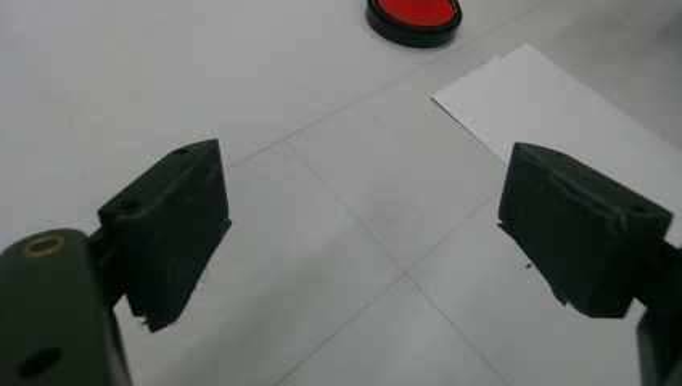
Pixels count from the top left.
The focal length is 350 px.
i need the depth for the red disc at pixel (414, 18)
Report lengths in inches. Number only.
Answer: 9.4
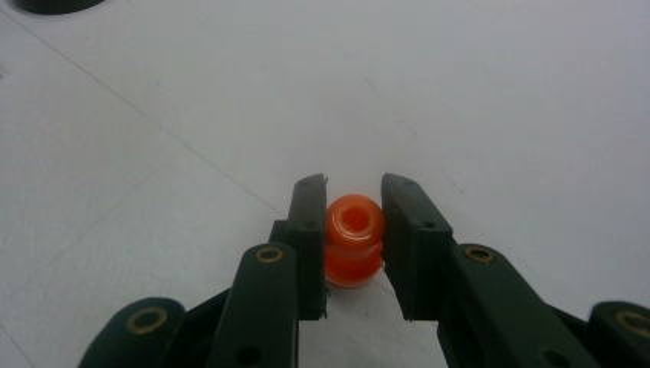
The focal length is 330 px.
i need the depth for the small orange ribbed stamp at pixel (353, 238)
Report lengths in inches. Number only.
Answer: 3.6
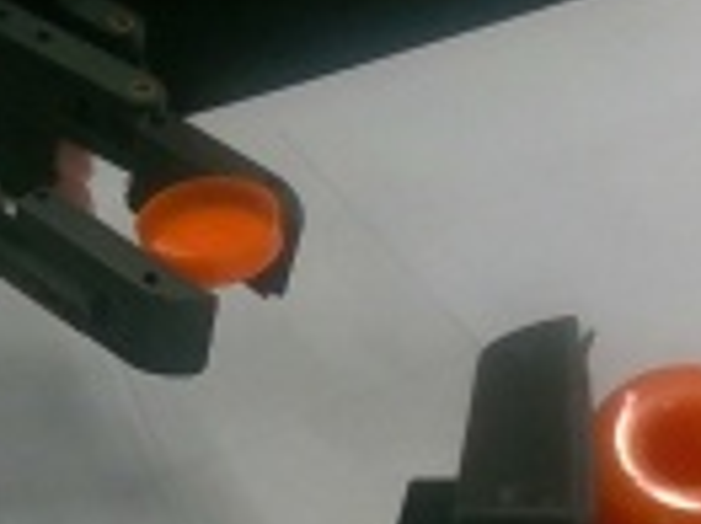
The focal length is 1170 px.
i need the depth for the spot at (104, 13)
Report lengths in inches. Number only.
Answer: 10.7
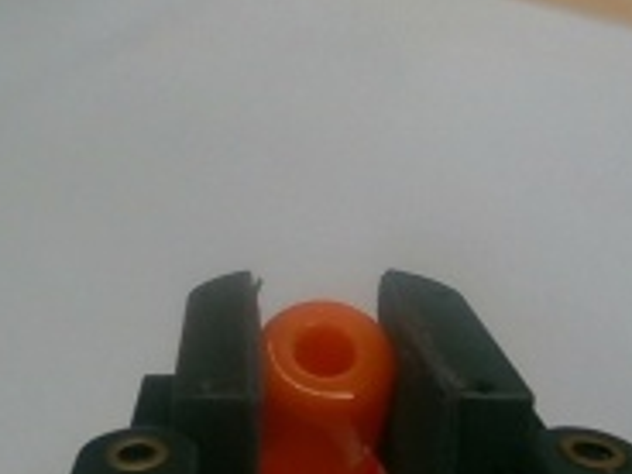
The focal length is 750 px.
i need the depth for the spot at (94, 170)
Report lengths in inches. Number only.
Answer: 10.0
